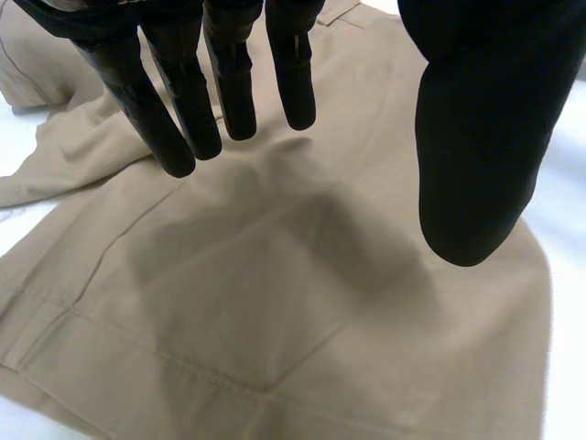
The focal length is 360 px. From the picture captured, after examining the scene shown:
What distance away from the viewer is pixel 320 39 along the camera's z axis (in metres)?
0.335

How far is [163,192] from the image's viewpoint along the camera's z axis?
0.811ft

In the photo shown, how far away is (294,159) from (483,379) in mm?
171

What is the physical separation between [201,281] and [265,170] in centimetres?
8.7

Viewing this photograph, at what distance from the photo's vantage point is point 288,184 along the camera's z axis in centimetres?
24.2

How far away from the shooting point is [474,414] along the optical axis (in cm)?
17.0

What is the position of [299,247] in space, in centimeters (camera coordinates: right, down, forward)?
(0.4, 1.5, 22.3)

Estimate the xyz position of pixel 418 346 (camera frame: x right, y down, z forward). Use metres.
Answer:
(0.066, 0.064, 0.188)

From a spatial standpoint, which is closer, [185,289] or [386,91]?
[185,289]

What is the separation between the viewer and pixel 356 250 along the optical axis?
217 millimetres

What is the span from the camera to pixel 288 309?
0.661 feet

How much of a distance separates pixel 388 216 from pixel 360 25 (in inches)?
8.74

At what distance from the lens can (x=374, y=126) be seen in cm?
26.7

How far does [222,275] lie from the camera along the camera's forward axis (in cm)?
21.5

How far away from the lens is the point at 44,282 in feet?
0.711

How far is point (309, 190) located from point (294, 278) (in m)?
0.060

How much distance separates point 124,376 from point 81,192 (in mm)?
140

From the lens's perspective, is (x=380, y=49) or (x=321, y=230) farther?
(x=380, y=49)

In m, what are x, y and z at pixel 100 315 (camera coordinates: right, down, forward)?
(-0.110, 0.053, 0.204)

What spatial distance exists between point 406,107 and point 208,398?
0.240 m

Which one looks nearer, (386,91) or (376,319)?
(376,319)
